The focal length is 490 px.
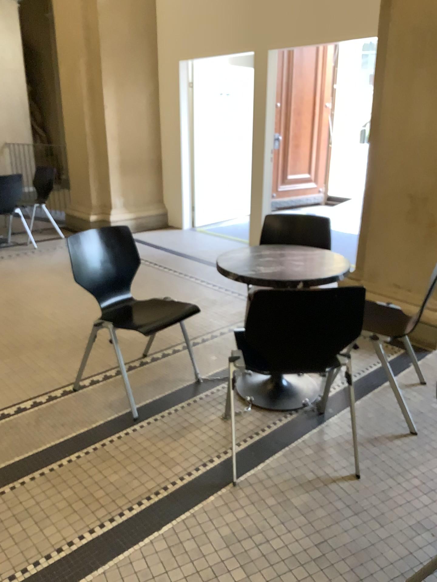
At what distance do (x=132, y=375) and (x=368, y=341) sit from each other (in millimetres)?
1450

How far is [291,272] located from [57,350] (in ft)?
5.42

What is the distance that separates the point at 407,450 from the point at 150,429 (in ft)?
3.79

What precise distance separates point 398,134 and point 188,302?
1.88m

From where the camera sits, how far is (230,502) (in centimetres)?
184

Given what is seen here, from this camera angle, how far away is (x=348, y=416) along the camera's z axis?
7.62 feet

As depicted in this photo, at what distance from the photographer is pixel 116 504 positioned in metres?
1.83

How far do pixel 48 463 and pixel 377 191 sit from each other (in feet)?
8.33

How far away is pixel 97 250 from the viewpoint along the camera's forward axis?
2.55 metres

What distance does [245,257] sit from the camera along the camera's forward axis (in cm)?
244

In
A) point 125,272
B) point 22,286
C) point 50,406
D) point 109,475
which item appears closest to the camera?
point 109,475

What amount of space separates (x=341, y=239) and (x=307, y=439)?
157 centimetres

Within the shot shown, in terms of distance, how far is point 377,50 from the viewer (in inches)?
124

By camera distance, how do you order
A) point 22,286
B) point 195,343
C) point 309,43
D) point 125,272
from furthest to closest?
point 309,43, point 22,286, point 195,343, point 125,272

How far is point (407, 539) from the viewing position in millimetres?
1682

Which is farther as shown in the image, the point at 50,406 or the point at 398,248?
the point at 398,248

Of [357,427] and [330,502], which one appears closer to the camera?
[330,502]

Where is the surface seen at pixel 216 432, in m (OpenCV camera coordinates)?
(-0.01, 0.66, 2.26)

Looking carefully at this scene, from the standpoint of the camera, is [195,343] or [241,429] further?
[195,343]

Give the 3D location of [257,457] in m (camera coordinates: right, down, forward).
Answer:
(0.16, 0.72, 2.10)

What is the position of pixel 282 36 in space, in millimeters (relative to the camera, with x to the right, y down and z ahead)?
(592, -2385, 4605)

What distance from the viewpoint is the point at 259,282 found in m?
1.99

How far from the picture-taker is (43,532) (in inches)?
67.2
